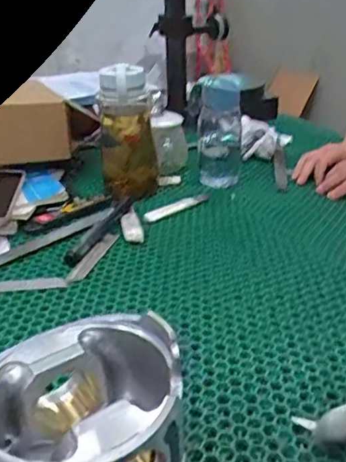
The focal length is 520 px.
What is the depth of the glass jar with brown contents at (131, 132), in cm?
68.8
